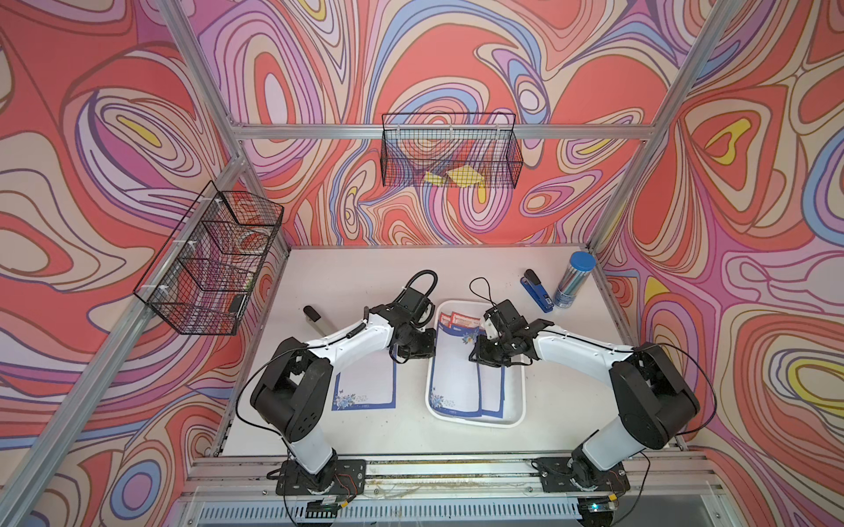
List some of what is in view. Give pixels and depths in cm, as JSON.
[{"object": "blue floral stationery sheet", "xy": [362, 384], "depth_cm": 89.6}, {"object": "blue lidded pen tube", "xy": [581, 262], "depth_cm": 92.6}, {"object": "aluminium frame rail", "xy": [239, 131], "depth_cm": 89.0}, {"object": "blue stapler", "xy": [541, 295], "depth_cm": 104.7}, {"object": "yellow sticky note", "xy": [463, 175], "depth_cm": 92.6}]
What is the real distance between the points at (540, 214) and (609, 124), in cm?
34.2
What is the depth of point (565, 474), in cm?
74.5
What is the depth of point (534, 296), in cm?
107.2
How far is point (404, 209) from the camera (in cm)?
114.8
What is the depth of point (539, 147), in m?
0.98
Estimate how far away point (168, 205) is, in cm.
70.6
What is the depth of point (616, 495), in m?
0.72
